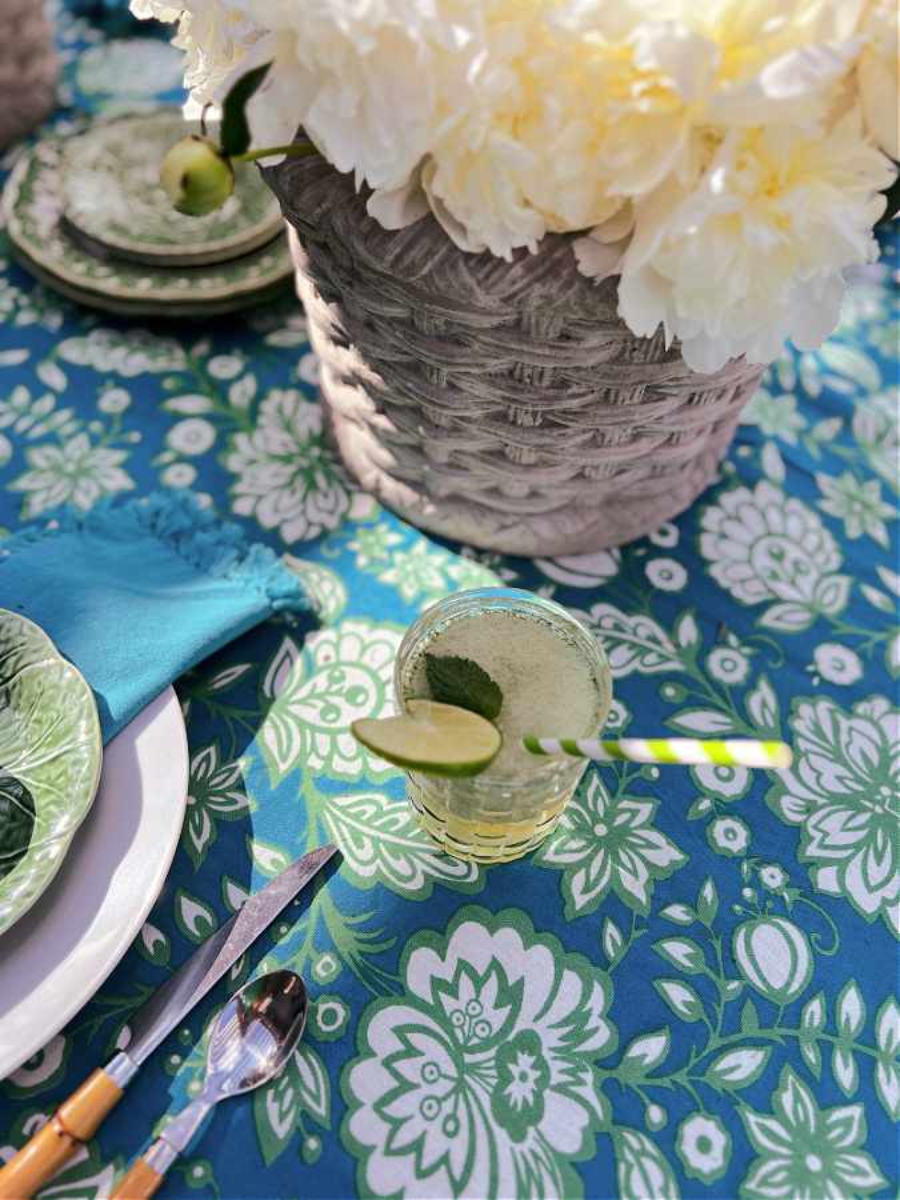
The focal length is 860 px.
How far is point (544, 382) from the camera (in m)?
0.510
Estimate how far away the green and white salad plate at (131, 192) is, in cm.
78.0
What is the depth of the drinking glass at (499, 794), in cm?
49.6
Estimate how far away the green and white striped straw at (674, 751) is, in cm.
39.2
